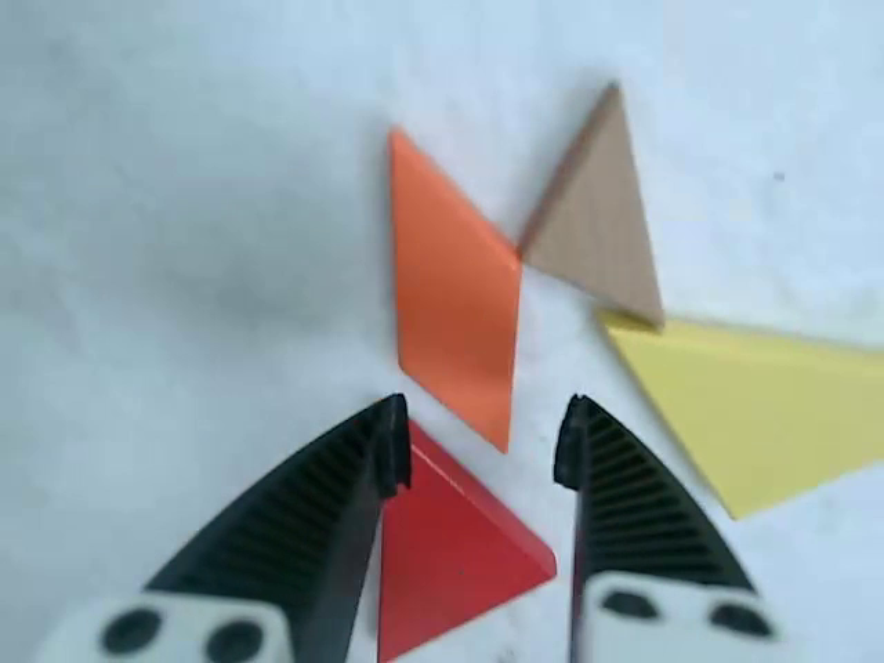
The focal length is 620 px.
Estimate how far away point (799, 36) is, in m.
0.100
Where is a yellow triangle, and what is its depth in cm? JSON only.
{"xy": [775, 415], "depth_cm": 13.2}
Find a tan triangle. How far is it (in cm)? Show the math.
Position in the image: (587, 238)
Endpoints: (530, 224), (641, 203)
Apparent size = √((641 − 530)² + (224 − 203)²) = 113 px
Real size ≈ 2.1 cm
Depth = focal length × real size / apparent size = 620 × 2.1 / 113 = 11.5 cm
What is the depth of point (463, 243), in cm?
12.0
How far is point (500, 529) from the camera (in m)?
0.159
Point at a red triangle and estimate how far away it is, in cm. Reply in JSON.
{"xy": [459, 555], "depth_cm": 16.6}
